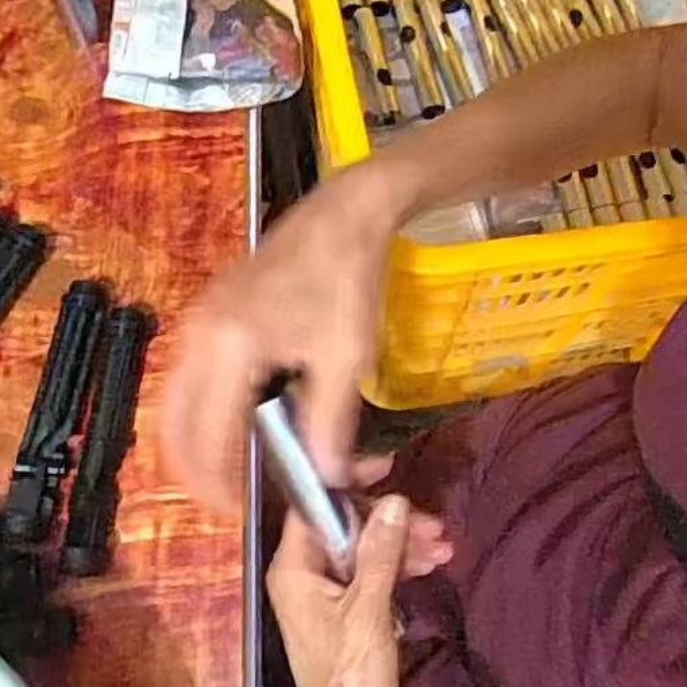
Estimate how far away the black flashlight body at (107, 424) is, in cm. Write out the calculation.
Edge pixels: (132, 303), (81, 578)
Physical size ≈ 15.5 cm
Size in pixels = sqrt((132 - 81)^2 + (578 - 303)^2) = 280 px
Focal length ≈ 770 px
Depth = focal length * physical size / size in pixels = 770 * 15.5 / 280 = 42.6 cm
